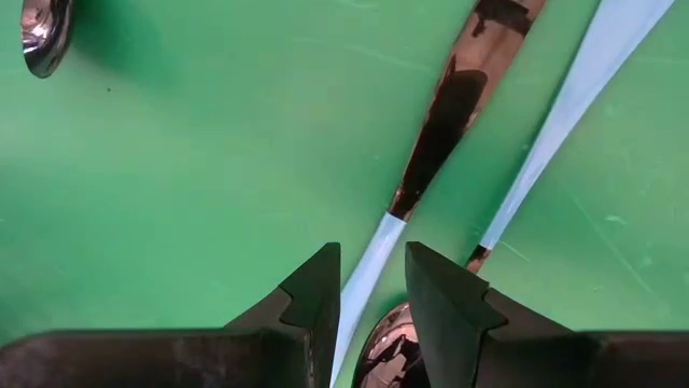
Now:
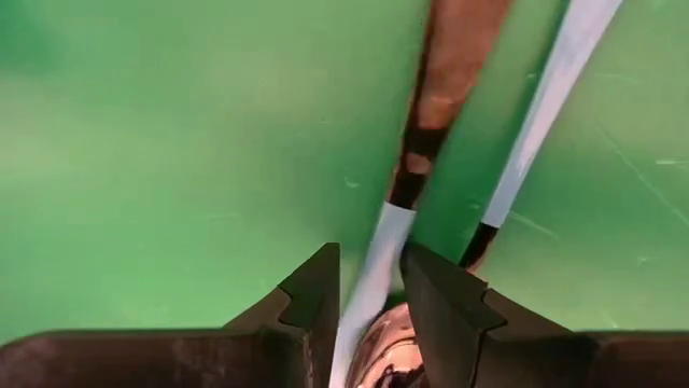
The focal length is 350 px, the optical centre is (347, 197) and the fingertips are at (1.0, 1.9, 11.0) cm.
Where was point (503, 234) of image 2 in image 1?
[493, 255]
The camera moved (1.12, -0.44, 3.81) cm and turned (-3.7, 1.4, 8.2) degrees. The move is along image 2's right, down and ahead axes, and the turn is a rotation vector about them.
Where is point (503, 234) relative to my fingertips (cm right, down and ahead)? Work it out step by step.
In image 1: (493, 255)
Lens distortion: small
Without the rotation = (493, 255) rotated by (3.7, -1.4, -8.2) degrees = (487, 211)
Parallax in y = 211 - 234 = -23 px
Pixels from centre = 211 - 197 = 14 px
Depth = (focal length * move down - pixels from centre * move ahead) / parallax = (350 * (-0.44) - 14 * 3.81) / (-23) = (-154 - 53.34) / (-23) = -207.34 / (-23) = 9.0 cm
Right of the camera = (x - centre x) * depth / focal length = (503 - 347) * 9.0 / 350 = 4.0 cm
Down from the camera = (y - centre y) * depth / focal length = (234 - 197) * 9.0 / 350 = 1.0 cm
Offset = (right, down, depth) - fingertips = (4.0, 1.0, 9.0) - (1.0, 1.9, 11.0) = (3.0, -0.9, -2.0) cm
Between the fingers? maybe
